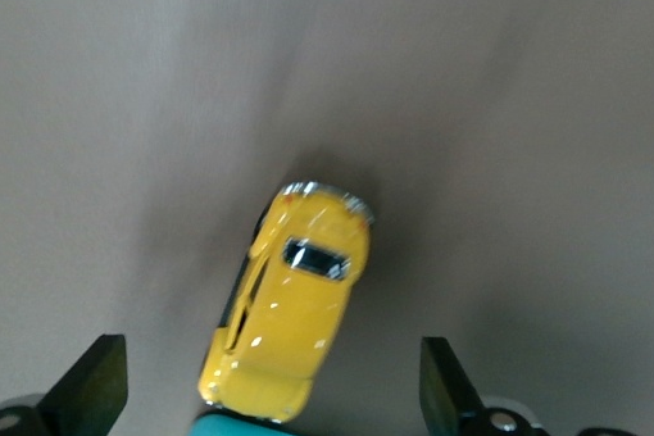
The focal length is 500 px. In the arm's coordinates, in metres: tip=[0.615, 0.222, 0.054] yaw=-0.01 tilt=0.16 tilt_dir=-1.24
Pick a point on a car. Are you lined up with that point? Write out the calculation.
Car: pixel (307, 255)
Where the gripper would land: (275, 319)
Gap right in the picture ≈ 0.013 m
Gap up in the picture ≈ 0.023 m
Picture right, in the arm's axes = (cos(yaw), sin(yaw)) = (cos(-0.01), sin(-0.01)) = (1.000, -0.010)
Picture up, in the arm's axes = (-sin(yaw), cos(yaw)) = (0.010, 1.000)
Move = gap right * picture right + gap up * picture up = 0.013 * (1.000, -0.010) + 0.023 * (0.010, 1.000) = (0.013, 0.023) m
Target = tip + move = (0.615, 0.222) + (0.013, 0.023) = (0.628, 0.245) m
Distance to move = sqrt(0.013^2 + 0.023^2) = 0.026 m
Lined up (within 0.02 m)? 0.026 >= 0.02, so no
